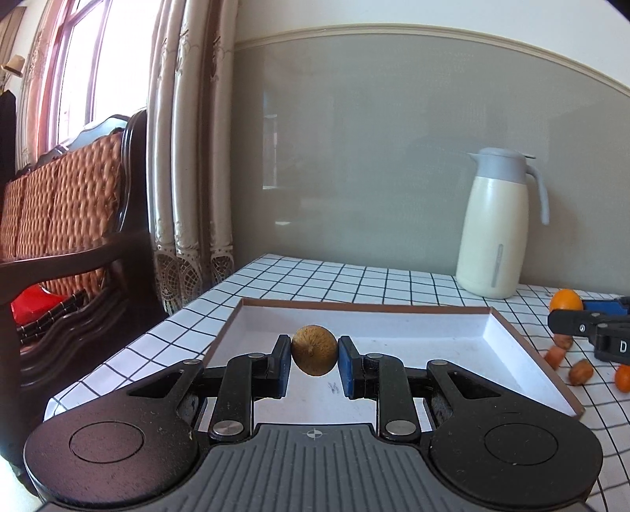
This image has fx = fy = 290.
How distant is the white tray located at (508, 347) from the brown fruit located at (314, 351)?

283 mm.

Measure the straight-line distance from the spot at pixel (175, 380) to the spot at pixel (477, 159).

562 mm.

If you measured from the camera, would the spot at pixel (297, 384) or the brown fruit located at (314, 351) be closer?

The brown fruit located at (314, 351).

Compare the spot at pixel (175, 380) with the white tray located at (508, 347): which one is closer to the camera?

The spot at pixel (175, 380).

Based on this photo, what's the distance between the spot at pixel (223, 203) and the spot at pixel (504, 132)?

652 mm.

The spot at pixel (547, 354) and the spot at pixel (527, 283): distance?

356 mm.

